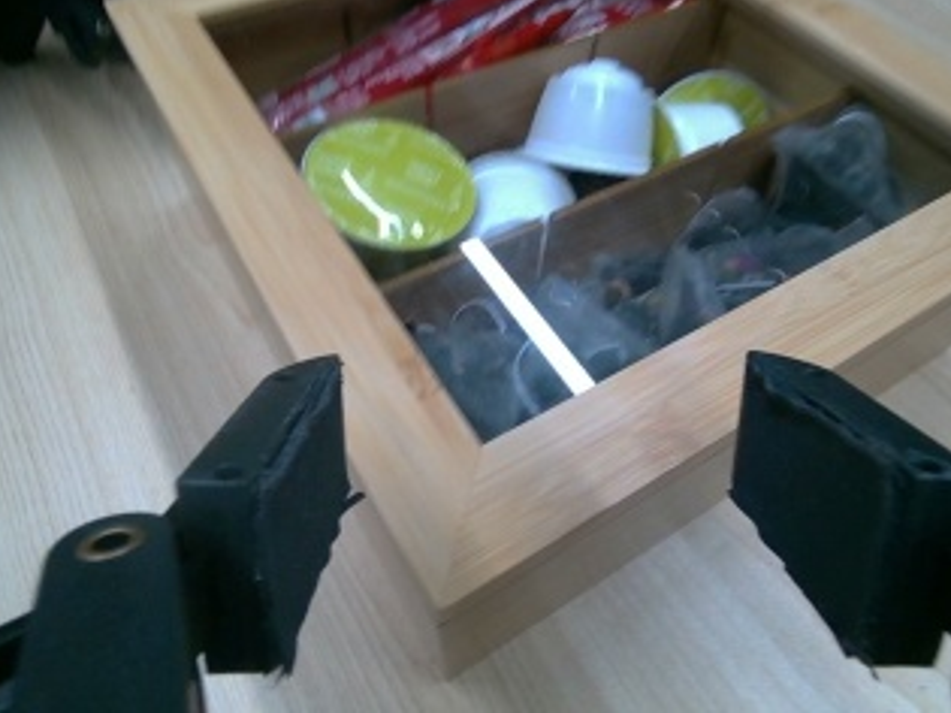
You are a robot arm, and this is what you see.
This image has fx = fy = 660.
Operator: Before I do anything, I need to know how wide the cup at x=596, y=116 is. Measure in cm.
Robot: approx. 3.9 centimetres
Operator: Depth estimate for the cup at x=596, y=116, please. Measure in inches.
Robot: approx. 8.7 inches
